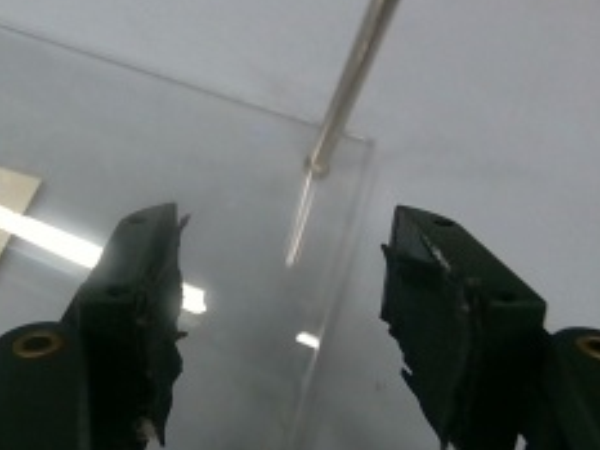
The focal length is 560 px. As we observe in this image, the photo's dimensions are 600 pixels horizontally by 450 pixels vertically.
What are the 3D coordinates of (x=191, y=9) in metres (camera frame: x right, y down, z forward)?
(-0.040, -0.080, 0.204)

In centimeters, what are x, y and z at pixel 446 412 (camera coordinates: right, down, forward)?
(2.1, 2.7, 8.3)

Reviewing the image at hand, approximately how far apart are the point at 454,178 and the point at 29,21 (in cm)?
15.5

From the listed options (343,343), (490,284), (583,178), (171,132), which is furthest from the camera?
(583,178)

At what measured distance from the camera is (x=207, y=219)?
0.527 feet

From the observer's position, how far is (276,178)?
0.172 meters

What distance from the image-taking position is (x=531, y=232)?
0.182 metres

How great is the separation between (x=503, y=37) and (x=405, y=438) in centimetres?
15.9

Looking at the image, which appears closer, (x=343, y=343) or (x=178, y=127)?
(x=343, y=343)

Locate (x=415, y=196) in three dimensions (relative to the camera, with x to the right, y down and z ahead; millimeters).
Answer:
(35, -9, 180)

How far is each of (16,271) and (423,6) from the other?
0.590ft

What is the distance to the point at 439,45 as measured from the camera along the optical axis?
21.7 cm

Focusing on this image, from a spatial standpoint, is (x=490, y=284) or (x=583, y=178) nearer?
(x=490, y=284)

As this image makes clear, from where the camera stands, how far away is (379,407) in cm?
14.4

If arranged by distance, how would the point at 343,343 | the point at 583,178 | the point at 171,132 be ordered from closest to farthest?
1. the point at 343,343
2. the point at 171,132
3. the point at 583,178

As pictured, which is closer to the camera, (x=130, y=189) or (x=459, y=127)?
(x=130, y=189)

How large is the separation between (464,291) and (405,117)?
0.126 m

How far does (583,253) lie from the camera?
0.181 metres

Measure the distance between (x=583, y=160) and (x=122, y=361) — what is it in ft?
0.588

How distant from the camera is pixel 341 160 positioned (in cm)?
18.1

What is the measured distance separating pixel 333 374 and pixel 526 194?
0.297 feet

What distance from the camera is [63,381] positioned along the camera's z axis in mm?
59

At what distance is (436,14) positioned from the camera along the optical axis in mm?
226
